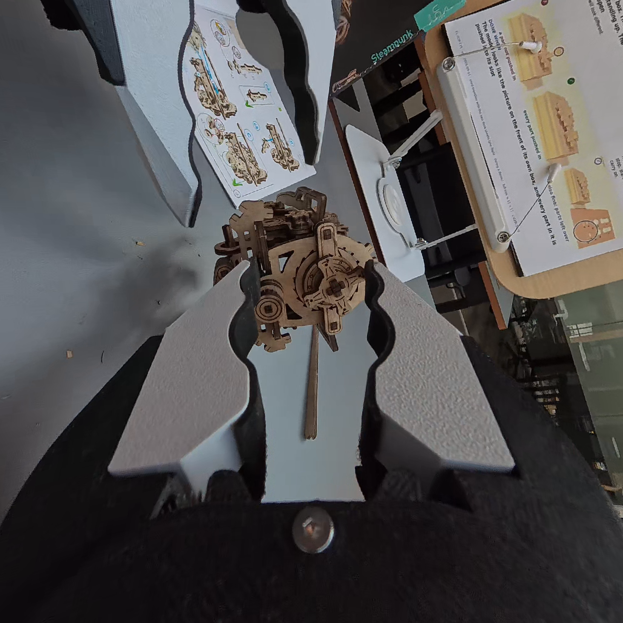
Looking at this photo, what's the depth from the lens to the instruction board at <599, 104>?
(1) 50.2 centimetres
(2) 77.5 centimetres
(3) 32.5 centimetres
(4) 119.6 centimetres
(3) 32.5 centimetres
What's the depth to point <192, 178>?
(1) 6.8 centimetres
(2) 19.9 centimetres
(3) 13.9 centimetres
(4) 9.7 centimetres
(3) 13.9 centimetres
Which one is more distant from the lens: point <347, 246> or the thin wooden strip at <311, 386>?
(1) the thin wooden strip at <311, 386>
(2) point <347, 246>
(1) the thin wooden strip at <311, 386>
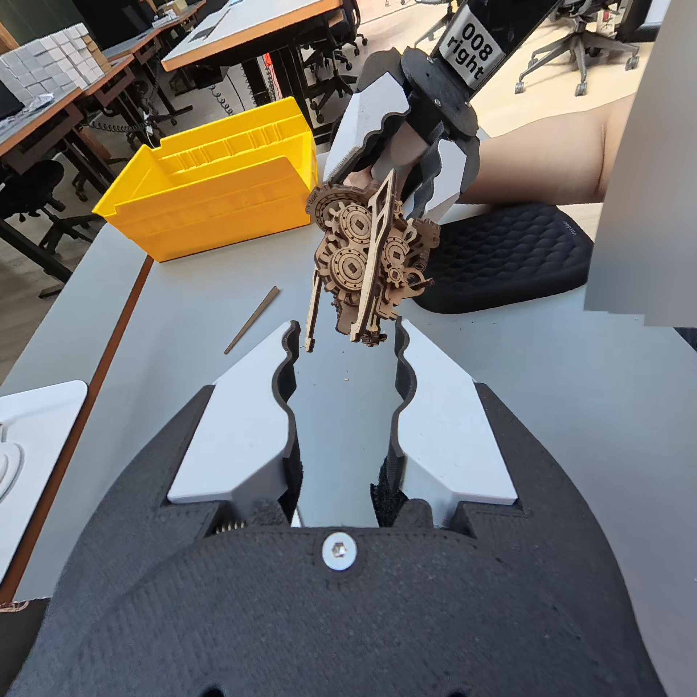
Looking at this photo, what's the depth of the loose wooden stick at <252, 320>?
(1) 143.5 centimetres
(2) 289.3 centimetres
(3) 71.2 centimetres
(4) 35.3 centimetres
(4) 35.3 centimetres
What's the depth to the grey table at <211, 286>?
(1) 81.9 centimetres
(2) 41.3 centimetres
(2) 41.3 centimetres
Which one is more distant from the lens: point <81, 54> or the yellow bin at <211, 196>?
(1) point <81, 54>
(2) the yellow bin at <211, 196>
(1) point <81, 54>
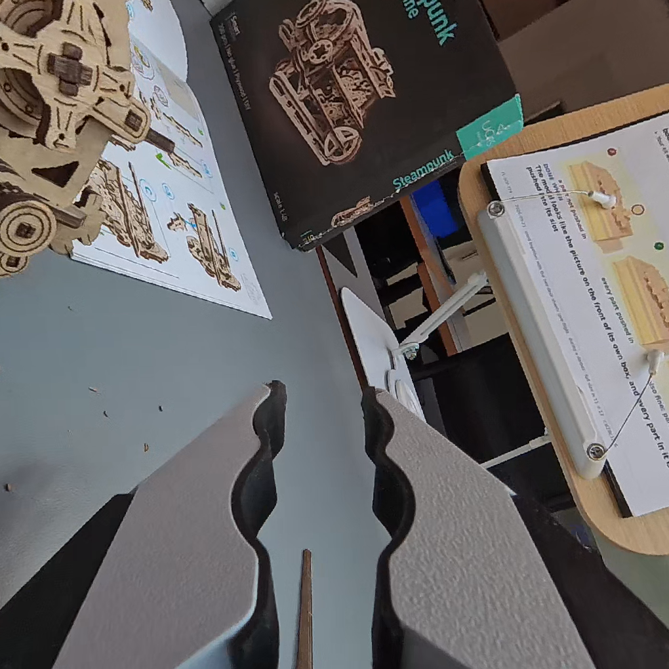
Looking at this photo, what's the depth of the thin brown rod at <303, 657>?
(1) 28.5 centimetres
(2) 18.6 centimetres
(2) 18.6 centimetres
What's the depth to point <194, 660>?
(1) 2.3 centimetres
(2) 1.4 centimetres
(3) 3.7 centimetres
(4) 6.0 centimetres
(4) 6.0 centimetres
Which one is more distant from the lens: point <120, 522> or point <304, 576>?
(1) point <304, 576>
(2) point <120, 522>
(1) point <304, 576>
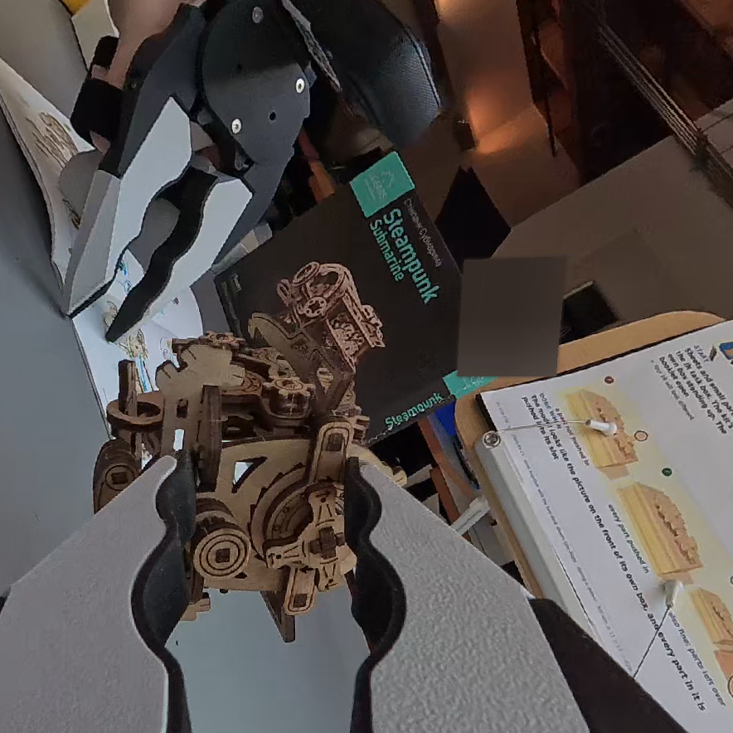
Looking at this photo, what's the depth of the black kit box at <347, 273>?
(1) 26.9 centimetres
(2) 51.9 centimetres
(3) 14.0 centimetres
(2) 51.9 centimetres
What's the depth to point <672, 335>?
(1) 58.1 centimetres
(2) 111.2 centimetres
(1) 58.1 centimetres
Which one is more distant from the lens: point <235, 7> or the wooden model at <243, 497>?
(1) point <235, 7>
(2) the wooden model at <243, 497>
(1) point <235, 7>
